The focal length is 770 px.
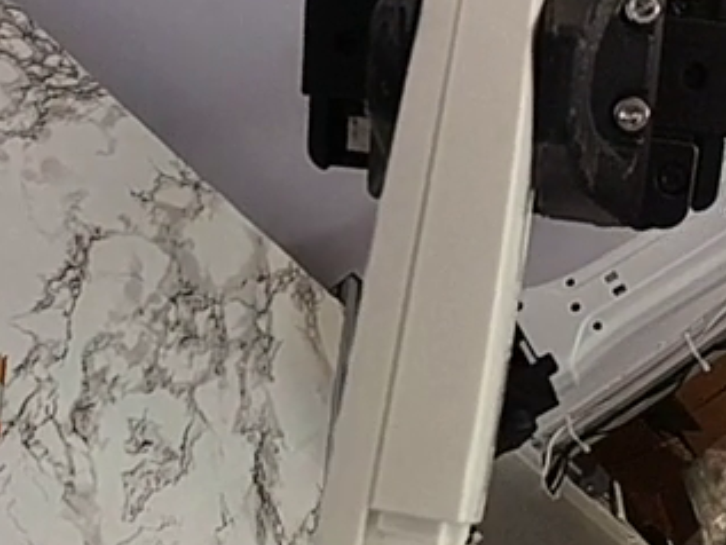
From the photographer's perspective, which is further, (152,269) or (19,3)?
(19,3)

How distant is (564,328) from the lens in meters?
0.47

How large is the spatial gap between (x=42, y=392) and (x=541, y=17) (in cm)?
33.7

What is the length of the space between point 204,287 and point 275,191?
16.8 cm

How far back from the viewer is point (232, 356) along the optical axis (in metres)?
0.51

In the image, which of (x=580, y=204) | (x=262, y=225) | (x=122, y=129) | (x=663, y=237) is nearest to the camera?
(x=580, y=204)

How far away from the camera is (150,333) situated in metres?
0.46

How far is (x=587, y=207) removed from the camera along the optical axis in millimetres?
132

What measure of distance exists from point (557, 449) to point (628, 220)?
27.28 inches

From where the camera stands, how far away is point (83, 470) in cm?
35.2

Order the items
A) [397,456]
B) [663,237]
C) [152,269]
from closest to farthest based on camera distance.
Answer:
[397,456] → [663,237] → [152,269]

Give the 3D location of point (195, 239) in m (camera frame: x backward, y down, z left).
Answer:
(-0.562, -0.024, 0.123)

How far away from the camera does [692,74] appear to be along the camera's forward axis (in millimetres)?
160

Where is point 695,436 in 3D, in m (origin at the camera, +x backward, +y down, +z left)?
(-2.207, 0.513, -1.021)

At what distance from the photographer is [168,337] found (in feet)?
1.53

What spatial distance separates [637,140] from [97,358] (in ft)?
1.11

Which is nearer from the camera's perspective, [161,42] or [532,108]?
[532,108]

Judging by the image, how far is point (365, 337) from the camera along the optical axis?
8.1cm

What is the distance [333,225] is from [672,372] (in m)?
0.37

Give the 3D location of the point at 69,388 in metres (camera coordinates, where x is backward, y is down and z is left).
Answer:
(-0.379, 0.061, 0.151)

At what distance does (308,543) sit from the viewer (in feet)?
1.46

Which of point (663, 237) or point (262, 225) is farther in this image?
point (262, 225)

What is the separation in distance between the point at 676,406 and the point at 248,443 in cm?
203.5
